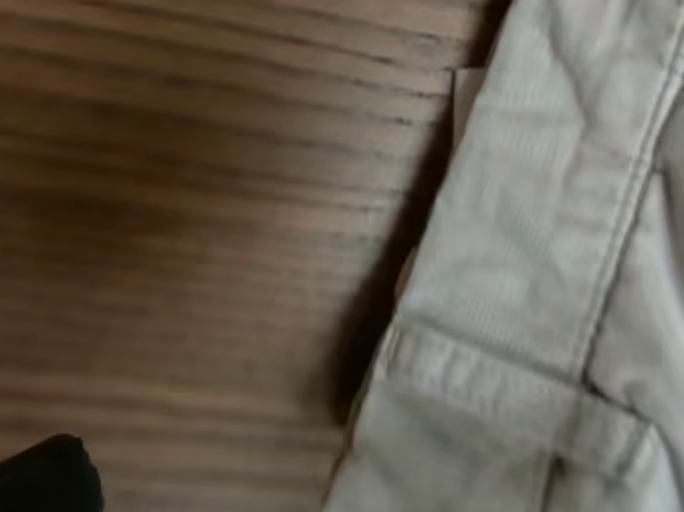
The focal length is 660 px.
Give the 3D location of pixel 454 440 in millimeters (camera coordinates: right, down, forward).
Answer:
(23, 37, 129)

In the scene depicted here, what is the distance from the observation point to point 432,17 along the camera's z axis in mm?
148

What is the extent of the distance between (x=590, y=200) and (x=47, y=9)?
0.123 m

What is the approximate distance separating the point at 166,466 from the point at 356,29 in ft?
0.359

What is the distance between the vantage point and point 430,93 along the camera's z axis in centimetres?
15.0

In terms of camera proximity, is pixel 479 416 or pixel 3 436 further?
pixel 3 436

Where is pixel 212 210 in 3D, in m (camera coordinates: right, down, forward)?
(-0.028, -0.010, 0.150)

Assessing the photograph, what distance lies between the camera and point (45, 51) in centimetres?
14.4

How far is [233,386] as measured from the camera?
155mm

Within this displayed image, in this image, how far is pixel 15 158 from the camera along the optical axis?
14.7cm

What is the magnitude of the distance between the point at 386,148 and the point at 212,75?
0.042 meters

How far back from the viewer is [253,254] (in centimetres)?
15.2

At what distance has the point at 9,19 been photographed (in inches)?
5.65

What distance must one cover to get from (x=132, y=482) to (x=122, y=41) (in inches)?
3.90

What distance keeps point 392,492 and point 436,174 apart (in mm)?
71

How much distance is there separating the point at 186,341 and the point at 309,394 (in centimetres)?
3.1

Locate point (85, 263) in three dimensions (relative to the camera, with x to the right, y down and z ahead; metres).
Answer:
(-0.056, 0.001, 0.150)

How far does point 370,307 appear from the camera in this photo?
155 millimetres

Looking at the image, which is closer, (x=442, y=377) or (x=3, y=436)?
(x=442, y=377)

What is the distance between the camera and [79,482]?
9.7 cm
